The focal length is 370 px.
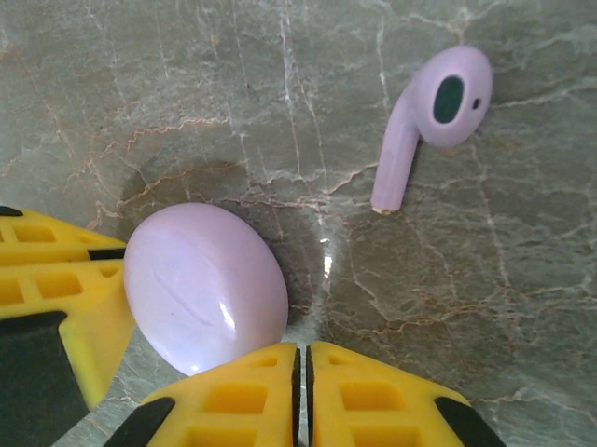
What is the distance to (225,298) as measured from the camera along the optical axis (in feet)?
0.270

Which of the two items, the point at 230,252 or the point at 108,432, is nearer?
the point at 230,252

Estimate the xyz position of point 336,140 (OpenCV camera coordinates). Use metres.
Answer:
(0.007, -0.017, 0.079)

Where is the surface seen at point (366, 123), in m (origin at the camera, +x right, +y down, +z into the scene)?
(0.013, -0.020, 0.075)

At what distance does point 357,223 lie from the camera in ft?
0.271

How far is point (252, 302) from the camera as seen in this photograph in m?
0.083

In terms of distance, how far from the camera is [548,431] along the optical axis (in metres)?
0.076

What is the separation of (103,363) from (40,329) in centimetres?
2.5

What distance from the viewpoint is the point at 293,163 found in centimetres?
8.6

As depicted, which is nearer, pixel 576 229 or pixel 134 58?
pixel 576 229

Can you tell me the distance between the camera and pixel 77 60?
0.366ft

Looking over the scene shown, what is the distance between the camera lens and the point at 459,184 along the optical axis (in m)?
0.070

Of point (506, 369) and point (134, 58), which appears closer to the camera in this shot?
point (506, 369)

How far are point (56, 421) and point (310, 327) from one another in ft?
0.220

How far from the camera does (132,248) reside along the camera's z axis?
3.73 inches

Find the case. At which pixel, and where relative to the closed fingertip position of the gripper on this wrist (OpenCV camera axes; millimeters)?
(205,284), offset (-23, -20, -10)

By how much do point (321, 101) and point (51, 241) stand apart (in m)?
0.094

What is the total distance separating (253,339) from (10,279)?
0.198ft
